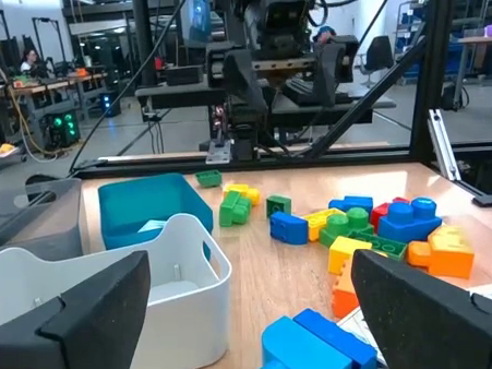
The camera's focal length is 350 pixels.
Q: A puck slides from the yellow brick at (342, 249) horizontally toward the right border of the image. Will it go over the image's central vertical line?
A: No
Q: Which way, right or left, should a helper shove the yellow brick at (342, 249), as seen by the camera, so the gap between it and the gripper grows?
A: Right
